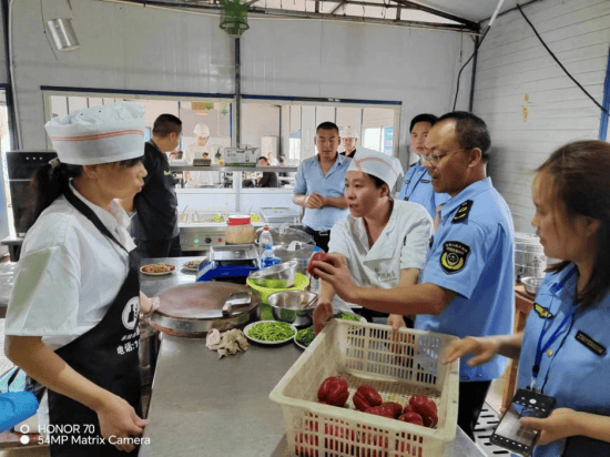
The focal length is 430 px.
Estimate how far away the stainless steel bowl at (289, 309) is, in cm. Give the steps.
Edge pixels: (267, 300), (317, 300)
Actual span: about 22.8 cm
Span in pixels = 317 - 267 = 50 px
Depth = focal length * actual span / span in pixels = 430 * 22.8 / 50 = 196.1 cm
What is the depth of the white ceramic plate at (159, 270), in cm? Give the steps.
Edge pixels: (140, 270), (175, 268)
Actual span: about 21.8 cm
Span in pixels = sqrt((175 - 140)^2 + (270 - 268)^2) = 35 px
Depth = focal length * actual span / span in pixels = 430 * 21.8 / 35 = 267.8 cm
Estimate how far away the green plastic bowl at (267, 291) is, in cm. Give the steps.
Edge pixels: (248, 286), (309, 279)
Actual span: about 30.2 cm
Span in pixels = sqrt((309 - 248)^2 + (286 - 279)^2) = 61 px
Depth = focal length * actual span / span in pixels = 430 * 30.2 / 61 = 212.9 cm
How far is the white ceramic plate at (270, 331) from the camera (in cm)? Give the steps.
Edge pixels: (243, 331), (297, 331)
Actual span: about 22.3 cm
Span in pixels = 297 - 243 = 54 px
Depth = focal length * actual span / span in pixels = 430 * 22.3 / 54 = 177.6 cm
